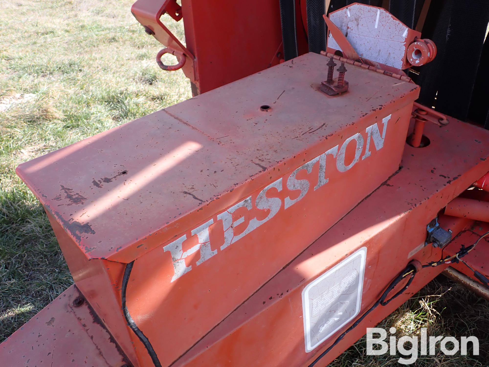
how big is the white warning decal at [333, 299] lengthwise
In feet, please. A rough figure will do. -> 1 foot
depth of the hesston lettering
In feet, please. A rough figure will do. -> 4 feet
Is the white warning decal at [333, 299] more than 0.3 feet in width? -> yes
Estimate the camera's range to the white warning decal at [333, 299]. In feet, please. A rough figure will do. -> 5 feet
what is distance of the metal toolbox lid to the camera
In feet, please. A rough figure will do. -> 4 feet
